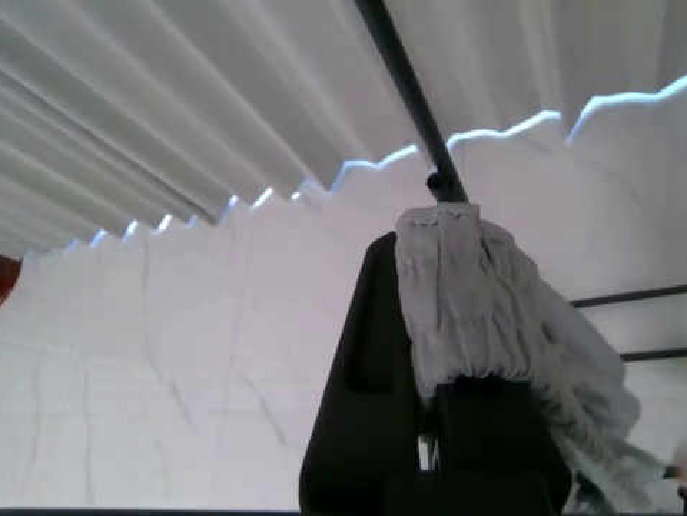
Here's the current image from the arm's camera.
Of the surface at (19, 303) and the surface at (110, 452), which has the smaller depth?

the surface at (110, 452)

What's the 3D distance the surface at (640, 285) to the surface at (234, 222)?

1.37 m

Looking at this photo, what's the depth of the surface at (171, 306)?

1.78 m

Which is nearer in depth, the surface at (649, 426) or the surface at (601, 208)?

the surface at (649, 426)

Which is the more faraway one, the surface at (640, 285) or the surface at (234, 222)?

the surface at (234, 222)

